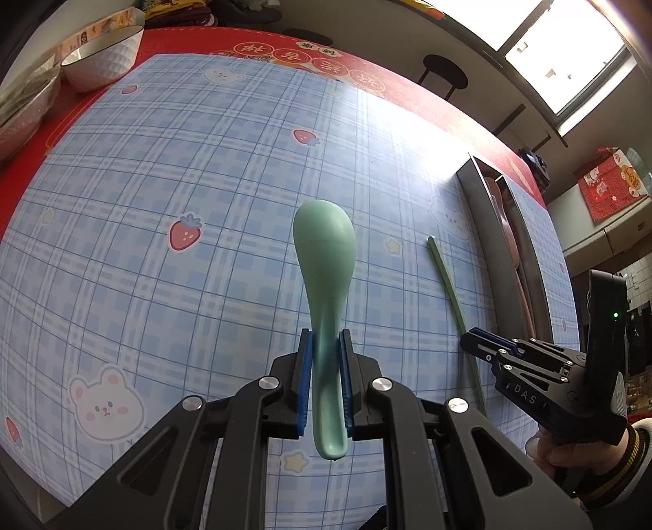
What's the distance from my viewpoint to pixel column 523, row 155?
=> It's roughly 928 millimeters from the lens.
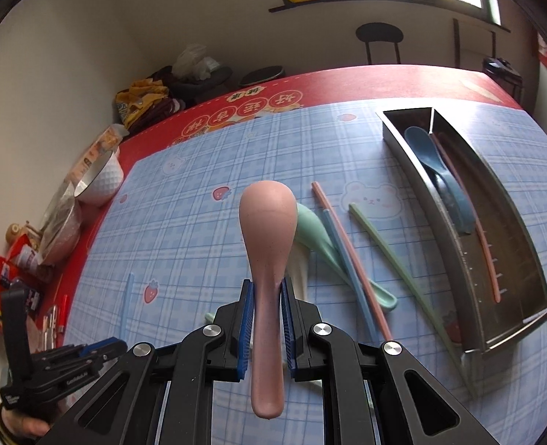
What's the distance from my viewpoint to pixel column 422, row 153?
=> It's roughly 216 millimeters from the lens.
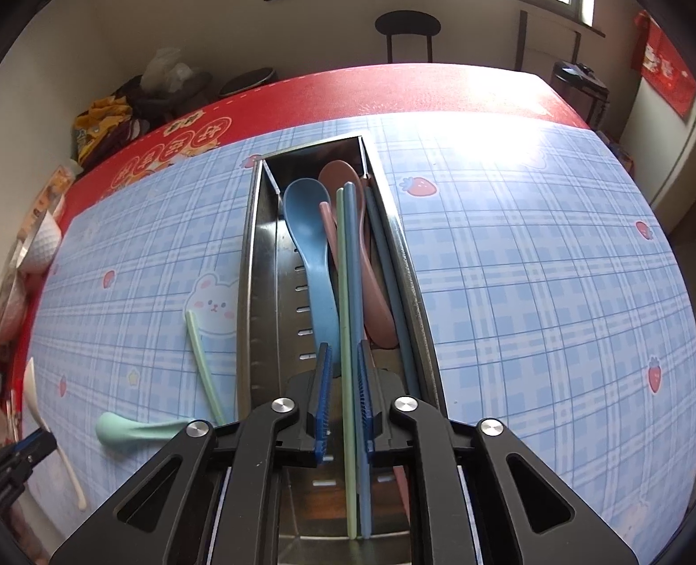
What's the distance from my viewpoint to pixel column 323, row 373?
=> It's roughly 94 millimeters from the lens.
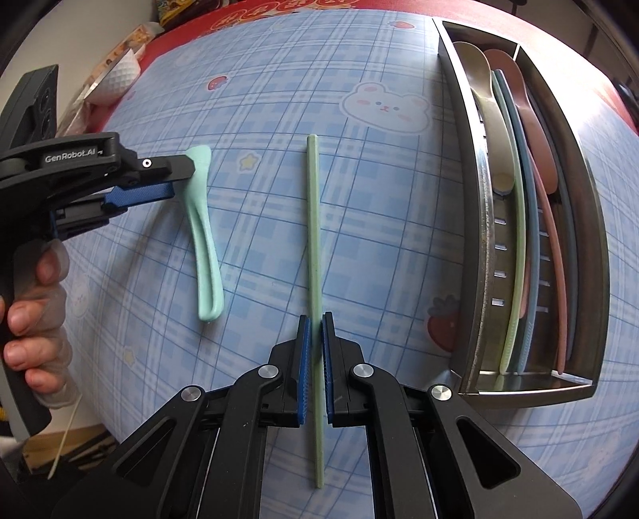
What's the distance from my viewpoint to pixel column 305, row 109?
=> It's roughly 160 millimeters from the lens.
